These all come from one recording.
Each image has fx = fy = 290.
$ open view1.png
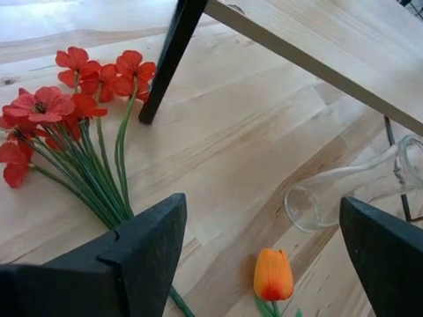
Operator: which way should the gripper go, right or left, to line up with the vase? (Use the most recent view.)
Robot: right
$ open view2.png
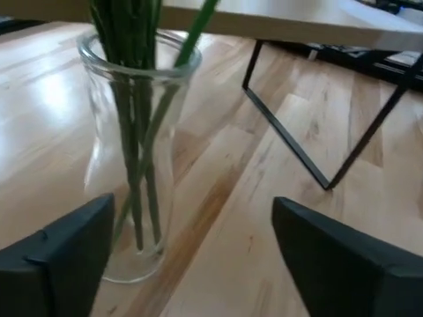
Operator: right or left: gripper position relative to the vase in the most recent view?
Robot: right
